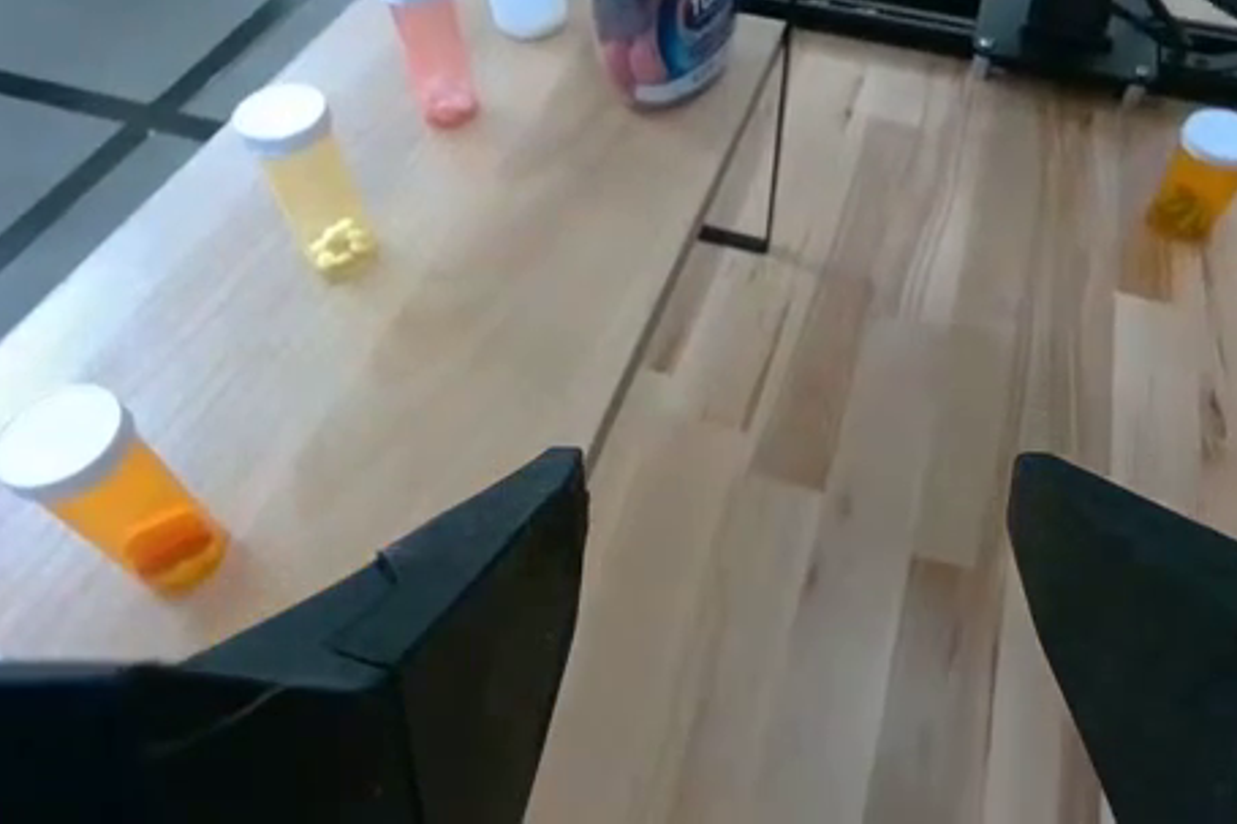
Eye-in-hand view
Prompt: In the frame, which way do you look from the yellowish bottle at (281, 121) to find the white cap at (63, 441): down or up?
Response: down

Prompt: Which direction, right or left, would a robot push the white cap at (63, 441) to get it to the yellowish bottle at (281, 121)?
Response: right

Prompt: Quick check: is the yellowish bottle at (281, 121) less than 1 cm wide? Yes or no?
Response: no

